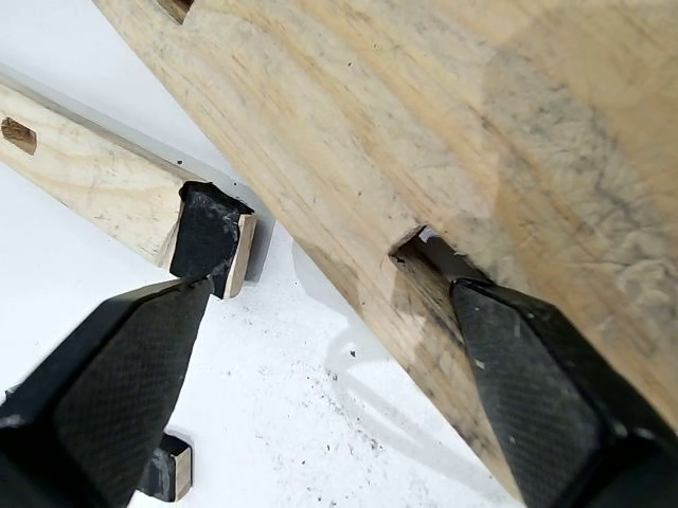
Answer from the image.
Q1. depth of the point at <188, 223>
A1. 128 mm.

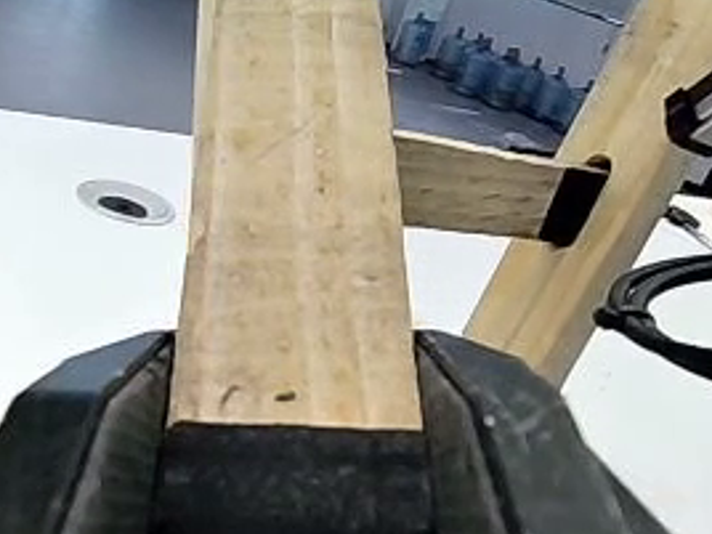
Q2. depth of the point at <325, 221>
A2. 107 mm.

